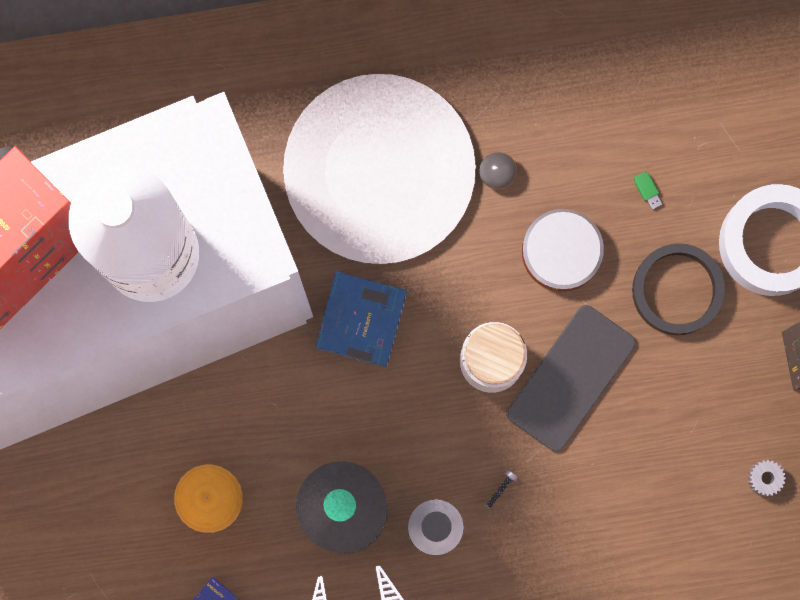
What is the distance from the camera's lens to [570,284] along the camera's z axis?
2.762 m

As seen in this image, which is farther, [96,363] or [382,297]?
[382,297]

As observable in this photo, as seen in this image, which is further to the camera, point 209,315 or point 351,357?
point 351,357

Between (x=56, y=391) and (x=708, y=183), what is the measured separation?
0.763 meters

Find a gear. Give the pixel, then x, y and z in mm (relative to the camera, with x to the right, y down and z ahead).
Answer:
(774, 474), at (392, 183, 2755)

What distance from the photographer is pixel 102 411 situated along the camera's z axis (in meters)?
2.783

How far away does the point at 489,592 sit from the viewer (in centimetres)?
276.4

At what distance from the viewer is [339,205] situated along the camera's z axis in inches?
110.26

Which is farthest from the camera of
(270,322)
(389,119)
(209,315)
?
(389,119)

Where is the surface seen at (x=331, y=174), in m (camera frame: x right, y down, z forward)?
(-0.073, -0.134, 2.804)

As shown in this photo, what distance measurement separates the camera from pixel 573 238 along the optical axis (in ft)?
9.075

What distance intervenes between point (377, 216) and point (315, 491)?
0.399 meters

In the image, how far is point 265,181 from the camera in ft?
9.209

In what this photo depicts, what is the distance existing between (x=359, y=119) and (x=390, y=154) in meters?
0.050

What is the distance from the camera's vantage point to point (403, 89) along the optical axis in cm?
280.1

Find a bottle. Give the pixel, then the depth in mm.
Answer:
(435, 527), 2604 mm

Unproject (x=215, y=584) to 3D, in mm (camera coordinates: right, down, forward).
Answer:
(-193, 297, 2750)

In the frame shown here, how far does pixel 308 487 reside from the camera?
2529mm

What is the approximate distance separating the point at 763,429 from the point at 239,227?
0.707 metres
